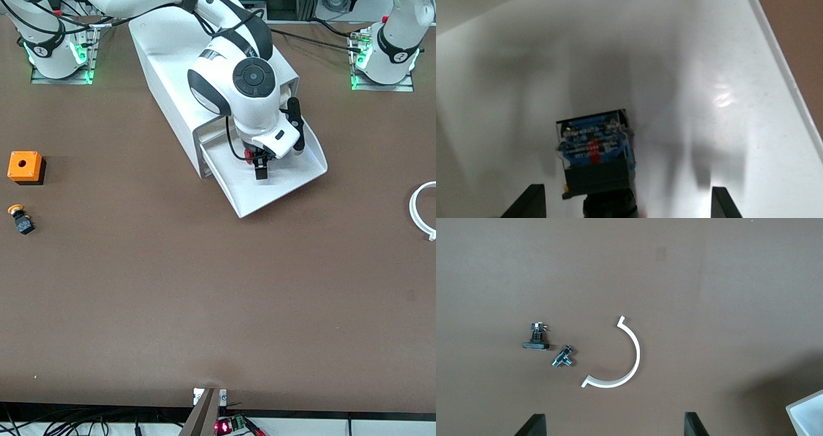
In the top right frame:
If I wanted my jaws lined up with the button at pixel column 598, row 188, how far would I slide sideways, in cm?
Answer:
left: 1.5 cm
